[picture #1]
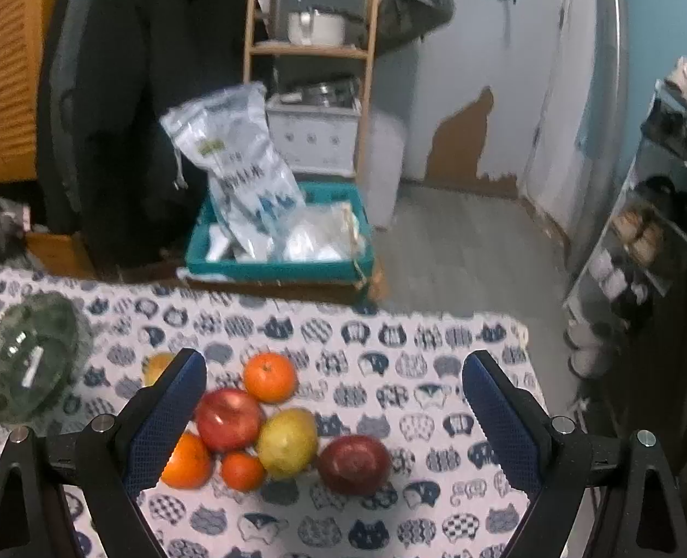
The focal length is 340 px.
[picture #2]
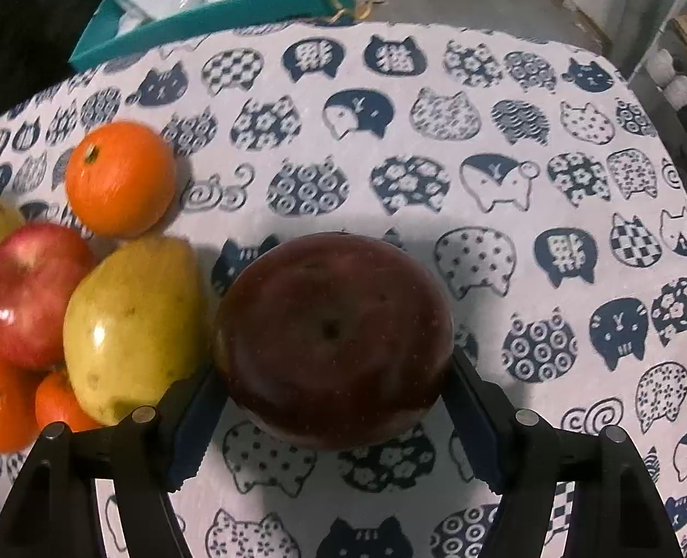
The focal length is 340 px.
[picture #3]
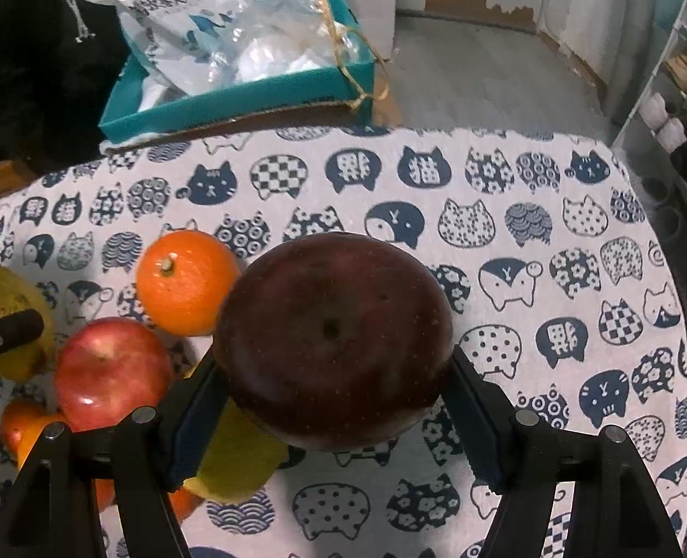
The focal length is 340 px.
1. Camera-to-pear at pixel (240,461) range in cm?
~12.3 cm
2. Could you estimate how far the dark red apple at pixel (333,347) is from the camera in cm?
~8.1 cm
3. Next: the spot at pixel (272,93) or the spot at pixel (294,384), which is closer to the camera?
the spot at pixel (294,384)
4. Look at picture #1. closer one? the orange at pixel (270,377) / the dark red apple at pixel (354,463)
the dark red apple
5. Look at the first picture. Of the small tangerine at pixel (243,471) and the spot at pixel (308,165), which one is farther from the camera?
the spot at pixel (308,165)
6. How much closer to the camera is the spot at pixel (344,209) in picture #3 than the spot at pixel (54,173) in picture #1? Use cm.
32.4 cm
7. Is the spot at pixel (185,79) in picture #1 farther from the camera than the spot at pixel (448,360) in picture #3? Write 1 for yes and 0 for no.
1
